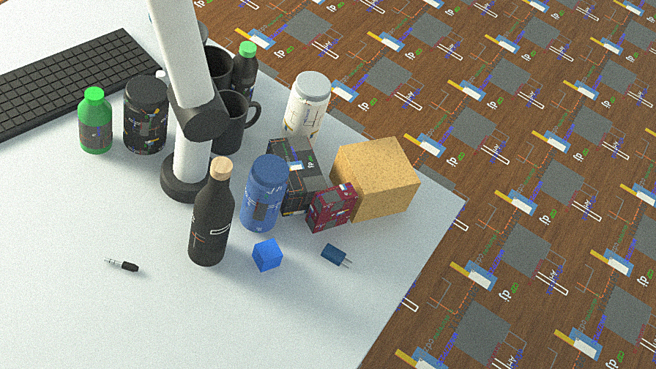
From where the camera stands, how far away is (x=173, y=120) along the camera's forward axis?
1.32 meters

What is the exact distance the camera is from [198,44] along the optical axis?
95.9 cm

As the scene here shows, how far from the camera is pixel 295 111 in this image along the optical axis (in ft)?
4.13

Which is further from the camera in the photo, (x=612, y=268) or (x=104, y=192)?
(x=612, y=268)

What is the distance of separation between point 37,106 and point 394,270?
682 millimetres

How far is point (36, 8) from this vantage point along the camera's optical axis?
4.625ft

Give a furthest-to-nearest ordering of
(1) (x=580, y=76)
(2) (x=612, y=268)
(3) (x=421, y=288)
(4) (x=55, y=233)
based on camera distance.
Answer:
(1) (x=580, y=76)
(2) (x=612, y=268)
(3) (x=421, y=288)
(4) (x=55, y=233)

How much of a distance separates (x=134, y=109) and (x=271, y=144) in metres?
0.24

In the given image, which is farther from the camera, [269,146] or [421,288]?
[421,288]

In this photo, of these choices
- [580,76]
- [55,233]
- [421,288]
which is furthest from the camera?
[580,76]

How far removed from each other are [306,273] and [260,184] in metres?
0.18

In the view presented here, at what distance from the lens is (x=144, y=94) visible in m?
1.17

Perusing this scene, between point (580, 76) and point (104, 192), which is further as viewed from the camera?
point (580, 76)

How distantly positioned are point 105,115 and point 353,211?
0.45 meters

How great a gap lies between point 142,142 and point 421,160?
1.21 metres

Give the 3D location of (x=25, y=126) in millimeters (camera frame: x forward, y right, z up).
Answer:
(1220, -515, 99)

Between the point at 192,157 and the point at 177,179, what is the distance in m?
0.07

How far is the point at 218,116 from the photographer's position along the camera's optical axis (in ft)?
3.51

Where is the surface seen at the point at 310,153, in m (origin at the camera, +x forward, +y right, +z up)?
(1.259, -0.032, 0.055)

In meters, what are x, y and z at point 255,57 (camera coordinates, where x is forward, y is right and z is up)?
(1.299, -0.132, 0.231)

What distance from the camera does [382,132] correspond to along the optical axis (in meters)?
2.30

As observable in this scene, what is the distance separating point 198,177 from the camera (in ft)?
3.92

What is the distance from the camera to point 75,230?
113.9cm
